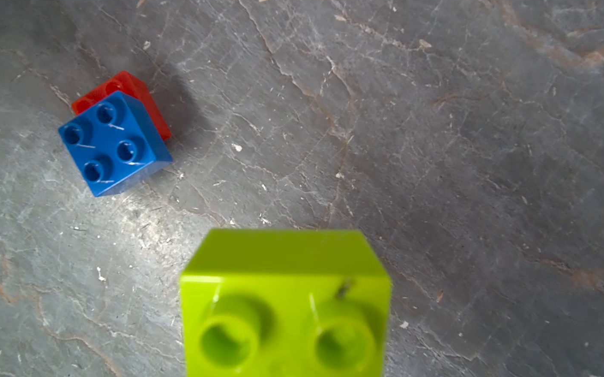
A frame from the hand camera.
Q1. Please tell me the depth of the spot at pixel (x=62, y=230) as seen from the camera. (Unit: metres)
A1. 0.152 metres

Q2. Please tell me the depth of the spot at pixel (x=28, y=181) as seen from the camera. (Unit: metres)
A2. 0.149 metres

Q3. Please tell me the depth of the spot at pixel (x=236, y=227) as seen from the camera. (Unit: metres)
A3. 0.158 metres

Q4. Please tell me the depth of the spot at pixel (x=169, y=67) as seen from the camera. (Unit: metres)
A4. 0.153 metres

